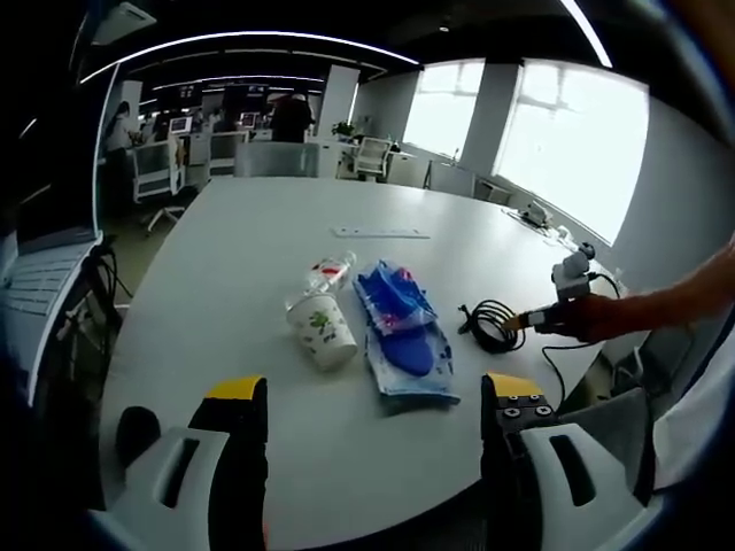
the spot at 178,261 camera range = 37.6 centimeters
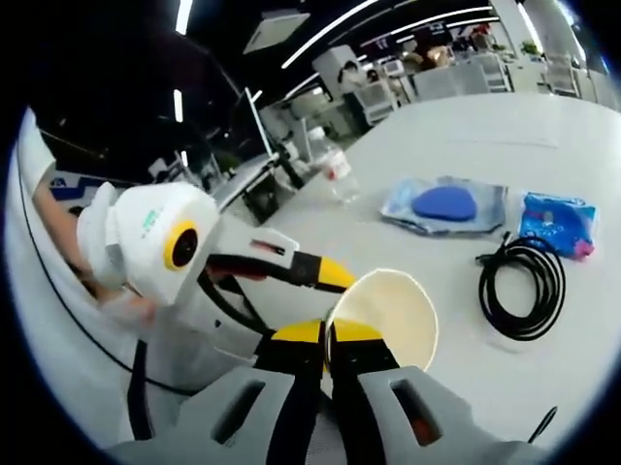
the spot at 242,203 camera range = 172.7 centimeters
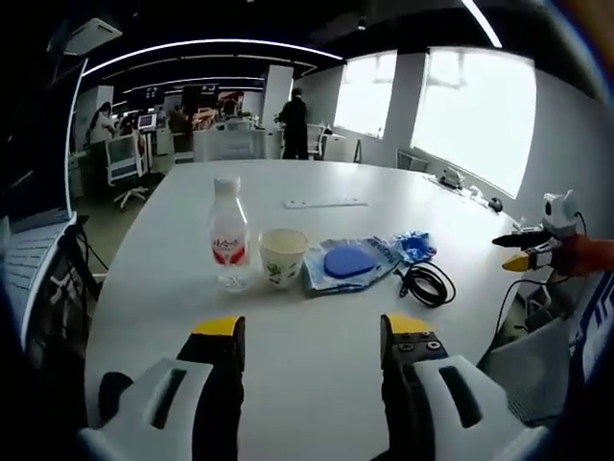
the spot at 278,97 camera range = 493.8 centimeters
